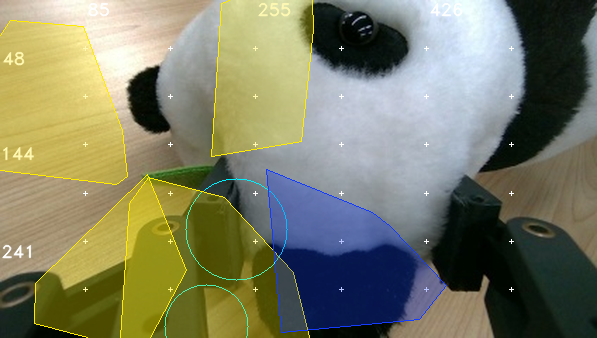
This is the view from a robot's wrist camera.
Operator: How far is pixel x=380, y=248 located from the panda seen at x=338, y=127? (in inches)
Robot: Approximately 1.3 in.
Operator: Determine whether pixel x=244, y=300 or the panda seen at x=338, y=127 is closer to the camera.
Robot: The panda seen at x=338, y=127.
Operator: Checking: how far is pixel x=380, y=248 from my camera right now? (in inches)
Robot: Approximately 3.2 in.
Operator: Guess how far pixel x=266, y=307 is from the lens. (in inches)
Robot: Approximately 3.0 in.
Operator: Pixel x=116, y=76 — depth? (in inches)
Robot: Approximately 7.1 in.
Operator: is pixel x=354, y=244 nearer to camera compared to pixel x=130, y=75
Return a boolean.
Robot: True
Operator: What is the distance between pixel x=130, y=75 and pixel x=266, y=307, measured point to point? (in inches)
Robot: Approximately 6.6 in.
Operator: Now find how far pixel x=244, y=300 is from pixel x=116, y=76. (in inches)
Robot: Approximately 5.9 in.
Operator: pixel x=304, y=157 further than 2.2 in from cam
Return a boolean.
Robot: True
